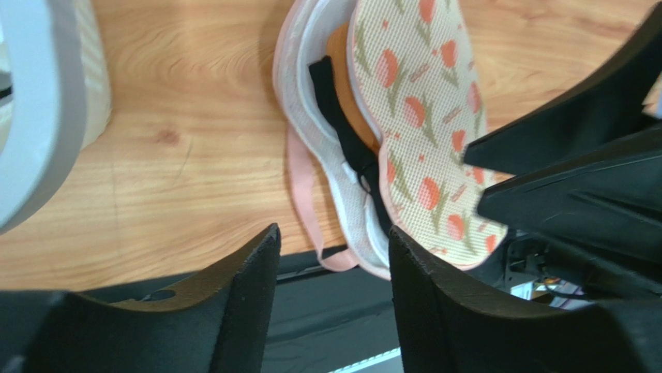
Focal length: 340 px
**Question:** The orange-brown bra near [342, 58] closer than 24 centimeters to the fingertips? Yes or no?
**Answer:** Yes.

